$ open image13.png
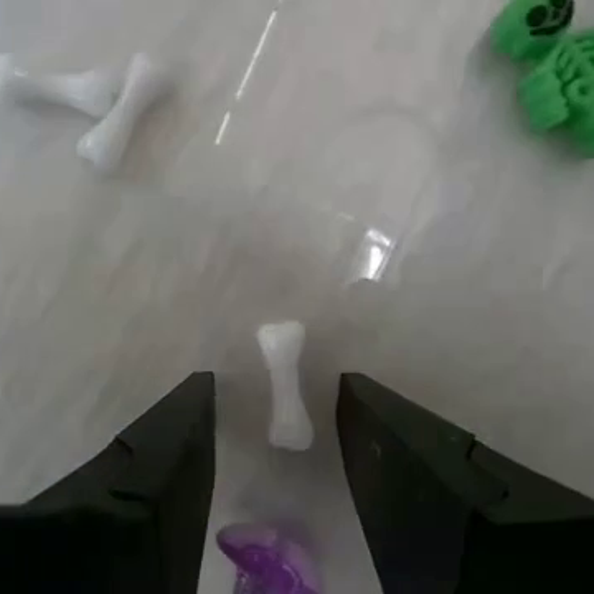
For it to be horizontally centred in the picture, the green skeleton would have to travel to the left.
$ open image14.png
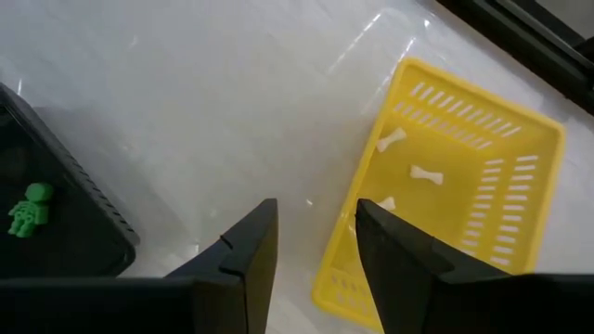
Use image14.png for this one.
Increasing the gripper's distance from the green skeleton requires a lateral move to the right.
